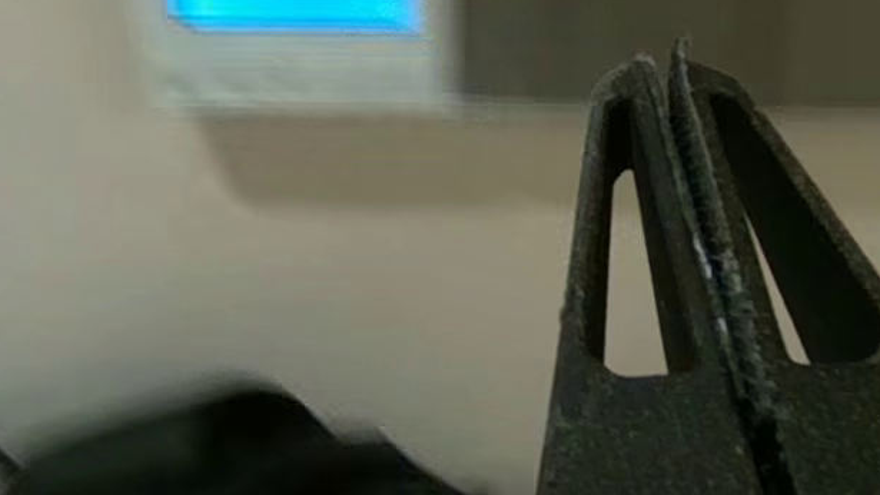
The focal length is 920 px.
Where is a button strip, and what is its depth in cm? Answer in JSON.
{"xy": [292, 70], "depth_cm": 25.3}
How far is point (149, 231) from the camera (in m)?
0.301
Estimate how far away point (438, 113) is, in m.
0.260
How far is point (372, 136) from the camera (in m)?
0.283
